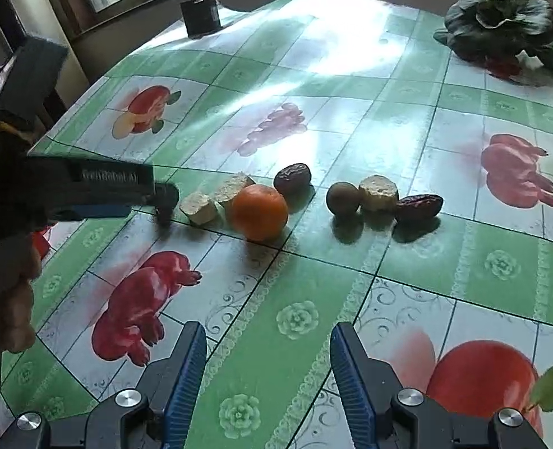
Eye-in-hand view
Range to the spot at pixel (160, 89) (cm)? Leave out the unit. 40.8
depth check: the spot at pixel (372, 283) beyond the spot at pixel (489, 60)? No.
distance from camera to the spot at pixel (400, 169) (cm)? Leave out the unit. 23.9
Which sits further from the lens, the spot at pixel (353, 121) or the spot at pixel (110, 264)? spot at pixel (353, 121)
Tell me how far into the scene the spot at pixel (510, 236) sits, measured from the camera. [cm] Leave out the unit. 17.6
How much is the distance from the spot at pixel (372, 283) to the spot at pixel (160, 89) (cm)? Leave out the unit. 36.8
